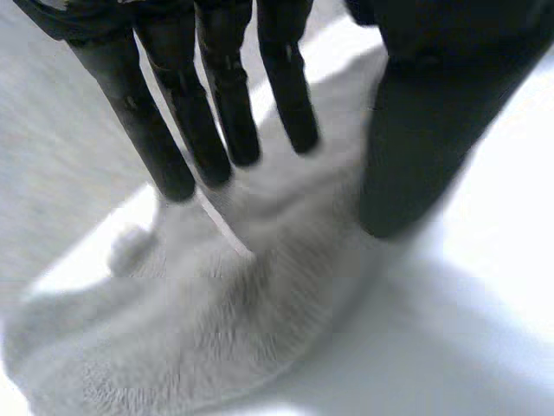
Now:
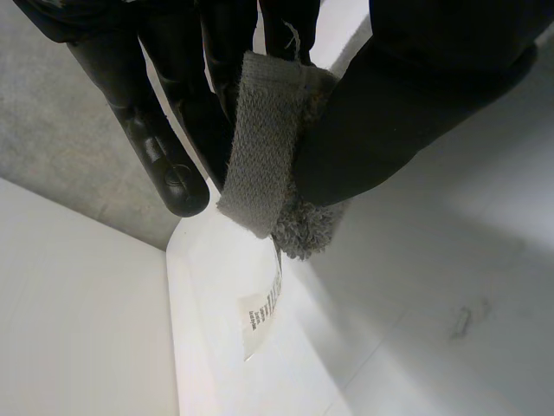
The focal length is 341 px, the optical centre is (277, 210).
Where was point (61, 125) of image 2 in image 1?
out of view
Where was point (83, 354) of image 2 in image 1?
out of view
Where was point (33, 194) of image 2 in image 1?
out of view
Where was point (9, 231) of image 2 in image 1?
out of view
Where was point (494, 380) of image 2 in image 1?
out of view
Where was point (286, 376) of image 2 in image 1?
out of view
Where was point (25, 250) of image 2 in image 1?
out of view
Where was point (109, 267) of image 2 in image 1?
out of view
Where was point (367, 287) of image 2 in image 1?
out of view
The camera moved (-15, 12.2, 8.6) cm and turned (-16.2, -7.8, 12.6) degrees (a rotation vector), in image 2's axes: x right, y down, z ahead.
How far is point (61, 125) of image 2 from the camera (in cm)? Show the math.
Same point in image 1: out of view, so can't triangulate
Depth ~ 55.3 cm
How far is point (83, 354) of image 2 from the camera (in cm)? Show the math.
Same point in image 1: out of view, so can't triangulate
Depth ~ 42.4 cm
